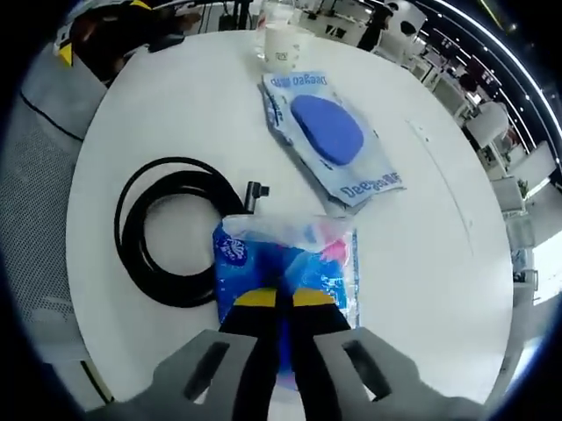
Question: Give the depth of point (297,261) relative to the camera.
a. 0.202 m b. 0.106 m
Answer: b

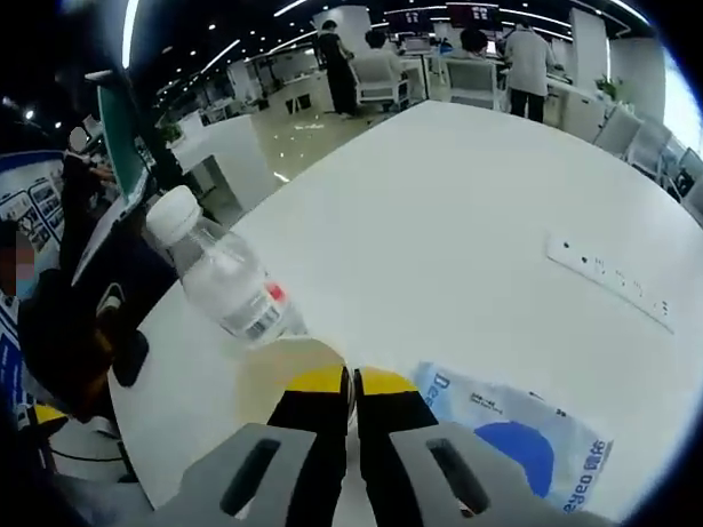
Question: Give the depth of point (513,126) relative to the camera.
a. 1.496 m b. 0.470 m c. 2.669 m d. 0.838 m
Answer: b

